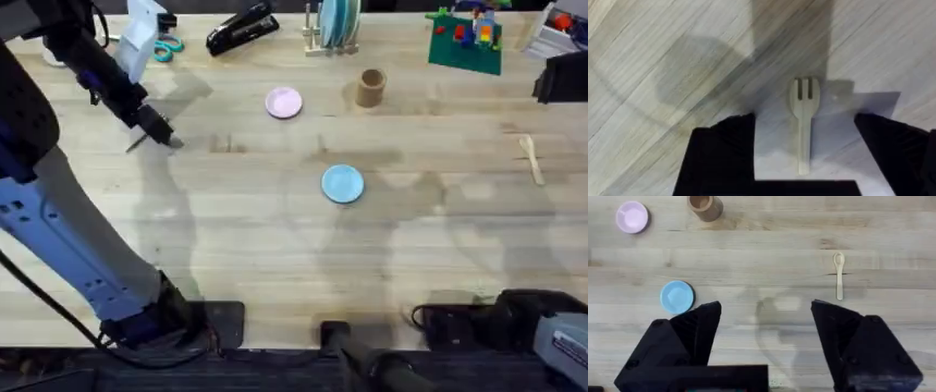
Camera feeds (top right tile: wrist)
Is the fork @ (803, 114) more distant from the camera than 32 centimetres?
No
